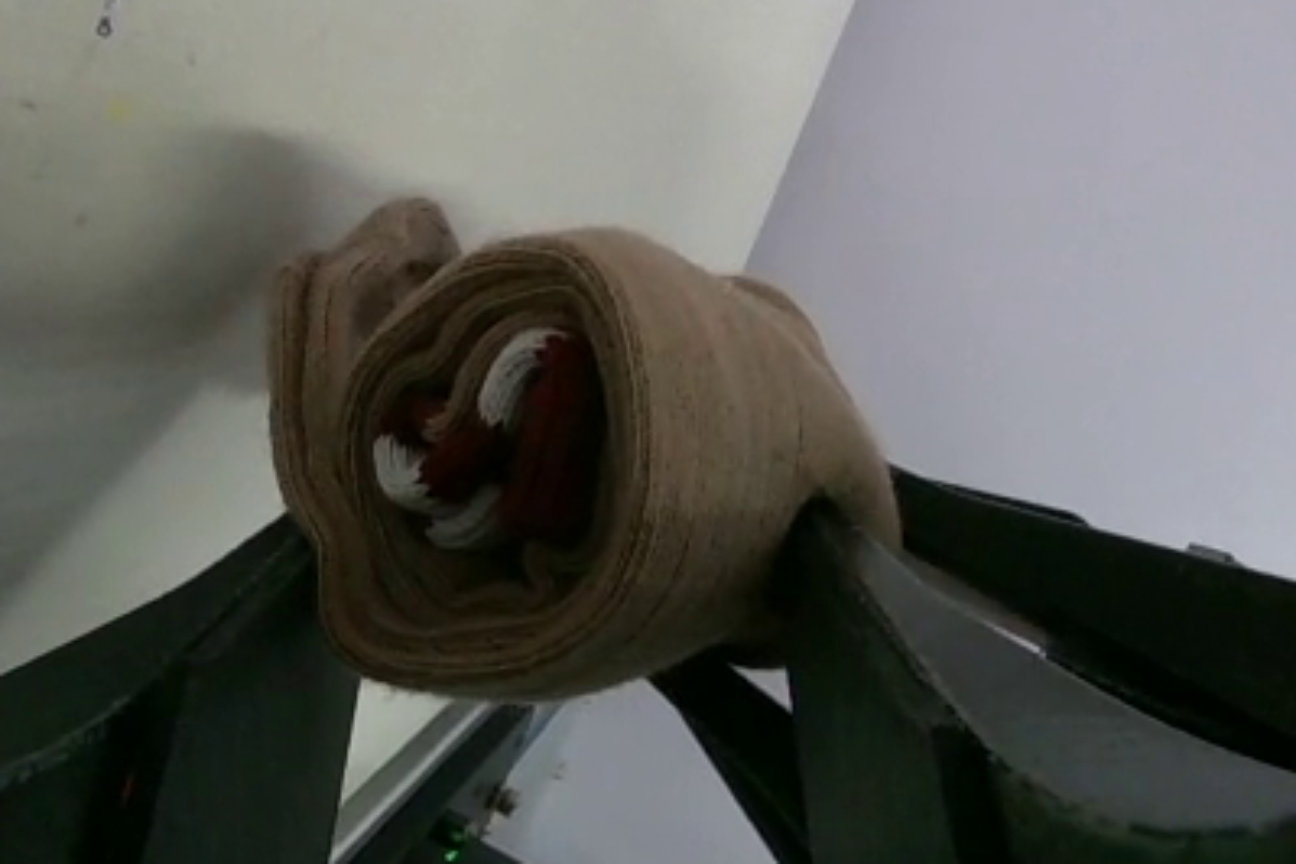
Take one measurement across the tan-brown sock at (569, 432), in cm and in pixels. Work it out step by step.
Real size ≈ 4.5 cm
Edge pixels: (509, 237), (645, 674)
Apparent size = sqrt((645 - 509)^2 + (674 - 237)^2) = 458 px
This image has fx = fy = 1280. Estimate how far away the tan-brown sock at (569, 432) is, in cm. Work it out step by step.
Depth = focal length * real size / apparent size = 1280 * 4.5 / 458 = 12.6 cm
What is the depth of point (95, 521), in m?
0.15
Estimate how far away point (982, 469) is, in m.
0.59
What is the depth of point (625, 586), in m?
0.12
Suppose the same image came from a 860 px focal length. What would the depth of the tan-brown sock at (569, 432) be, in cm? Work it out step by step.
Depth = focal length * real size / apparent size = 860 * 4.5 / 458 = 8.4 cm
